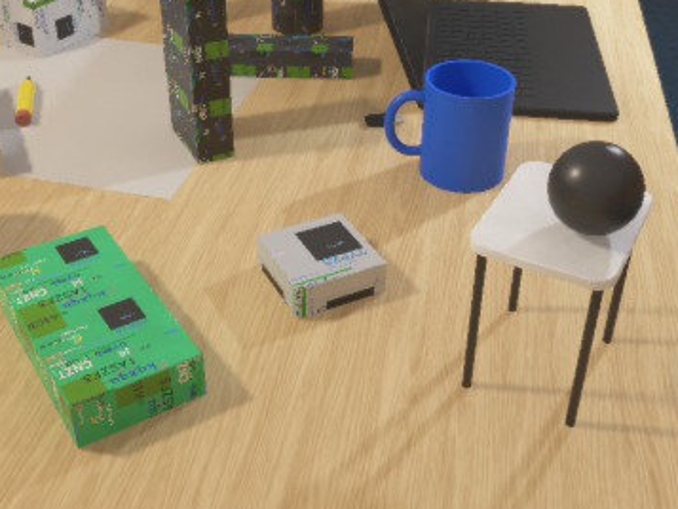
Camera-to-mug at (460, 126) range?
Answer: approx. 82.8 cm
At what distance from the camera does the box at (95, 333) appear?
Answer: approx. 64.6 cm
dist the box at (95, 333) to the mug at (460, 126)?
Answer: approx. 37.3 cm
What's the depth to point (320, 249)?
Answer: approx. 74.3 cm
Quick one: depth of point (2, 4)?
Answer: approx. 108.6 cm
